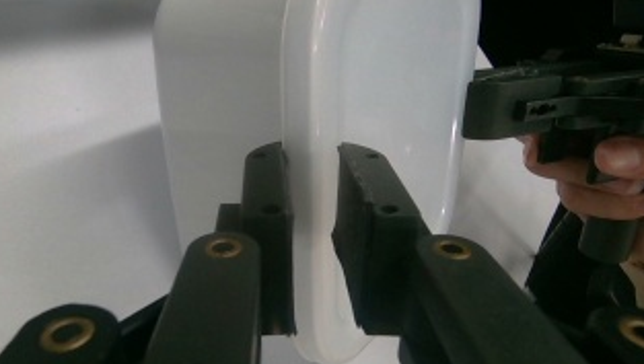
Operator: Of the box located at (330, 70) and the surface at (202, 29), which lies nearer to the camera? Return JSON.
Robot: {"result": "box located at (330, 70)"}
Operator: Report the depth value at the surface at (116, 190). In millimetres, please. Roughly is fine. Return JSON.
Robot: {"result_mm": 160}
Operator: Taking depth into account, what's the distance between the box located at (330, 70) and the surface at (202, 29) (millimetres)? Roughly is fine. Return JSON.
Robot: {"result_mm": 47}
Operator: Find the distance between the surface at (122, 303) and the camera. In millimetres, please. Roughly is fine. Return JSON.
Robot: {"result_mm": 145}
Operator: what is distance of the surface at (204, 299) to the camera
In millimetres, please. Roughly is fine. Return JSON.
Robot: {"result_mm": 60}
Operator: From this vantage point, how far off is the surface at (40, 286) (millimetres)? Roughly is fine. Return JSON.
Robot: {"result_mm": 130}
